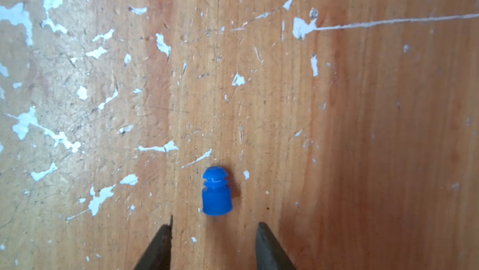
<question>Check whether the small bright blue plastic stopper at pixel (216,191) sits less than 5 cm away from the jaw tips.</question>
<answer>yes</answer>
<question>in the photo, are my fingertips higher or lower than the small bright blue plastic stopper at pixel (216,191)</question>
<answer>lower</answer>
